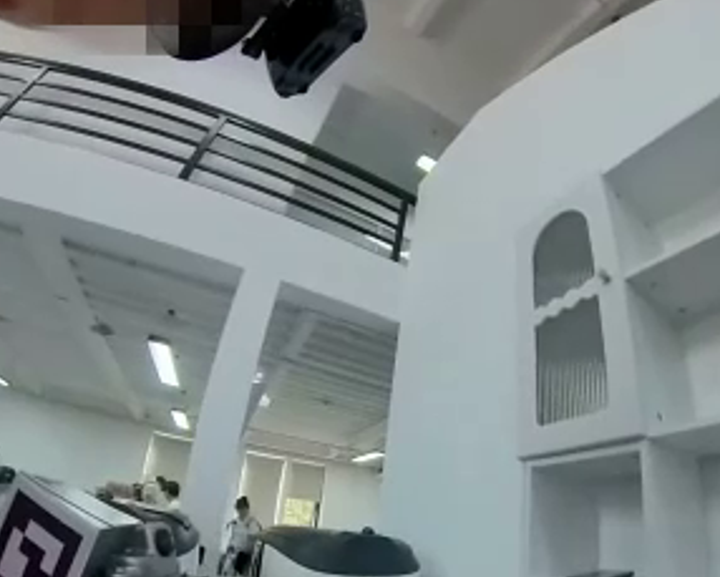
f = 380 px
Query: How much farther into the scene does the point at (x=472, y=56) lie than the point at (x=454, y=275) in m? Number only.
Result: 1.75
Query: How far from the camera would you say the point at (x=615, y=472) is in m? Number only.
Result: 0.59
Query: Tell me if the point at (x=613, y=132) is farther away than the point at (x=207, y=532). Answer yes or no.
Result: No.
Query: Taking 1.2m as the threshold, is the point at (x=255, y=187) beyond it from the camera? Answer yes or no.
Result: Yes.
